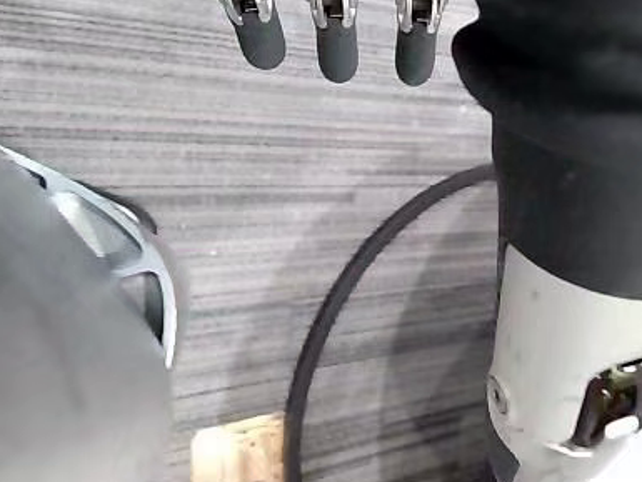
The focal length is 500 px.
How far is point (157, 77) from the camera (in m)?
0.55
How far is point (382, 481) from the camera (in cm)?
73.1
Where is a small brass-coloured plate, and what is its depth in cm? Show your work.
Pixel: (237, 464)
Opposite edges: (192, 467), (280, 467)
Size in pixels = 280 − 192 = 88 px
True size ≈ 10.9 cm
Depth = focal length × true size / size in pixels = 500 × 10.9 / 88 = 61.9 cm
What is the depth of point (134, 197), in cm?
55.0
